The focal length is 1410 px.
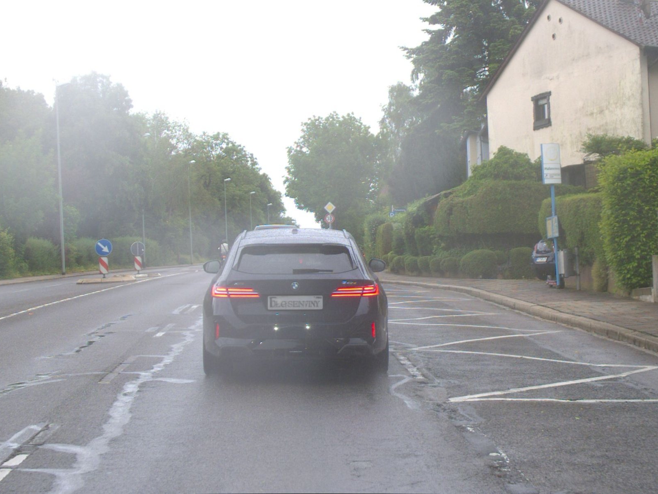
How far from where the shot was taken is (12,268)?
65.7 m

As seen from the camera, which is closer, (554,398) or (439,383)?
(554,398)

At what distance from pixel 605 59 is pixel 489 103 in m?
13.6

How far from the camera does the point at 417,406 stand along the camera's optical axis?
42.4ft

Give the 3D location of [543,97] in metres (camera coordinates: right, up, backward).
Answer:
(7.62, 5.28, -50.14)

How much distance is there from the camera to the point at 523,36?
58.9 metres

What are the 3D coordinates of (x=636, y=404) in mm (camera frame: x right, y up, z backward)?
(2615, -1327, -12030)

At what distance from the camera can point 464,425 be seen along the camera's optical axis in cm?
1059

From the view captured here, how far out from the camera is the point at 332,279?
1321 centimetres

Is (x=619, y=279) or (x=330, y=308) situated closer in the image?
(x=330, y=308)

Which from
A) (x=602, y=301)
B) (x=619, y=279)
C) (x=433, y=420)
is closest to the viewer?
(x=433, y=420)

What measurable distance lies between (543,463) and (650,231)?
18.3 meters

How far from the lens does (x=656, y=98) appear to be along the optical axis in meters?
44.1

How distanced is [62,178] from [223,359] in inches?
2447

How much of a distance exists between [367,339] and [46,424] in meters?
3.53

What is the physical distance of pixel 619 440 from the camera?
32.2 feet

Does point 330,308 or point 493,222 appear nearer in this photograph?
point 330,308

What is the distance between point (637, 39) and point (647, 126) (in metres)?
2.86

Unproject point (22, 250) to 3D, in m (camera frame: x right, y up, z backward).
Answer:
(-14.50, -0.16, -66.38)

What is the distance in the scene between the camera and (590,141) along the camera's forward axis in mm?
47343

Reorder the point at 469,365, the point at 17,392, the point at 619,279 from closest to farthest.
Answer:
the point at 17,392, the point at 469,365, the point at 619,279

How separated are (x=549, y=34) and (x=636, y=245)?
2433 cm

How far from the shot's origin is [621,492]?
7911 millimetres
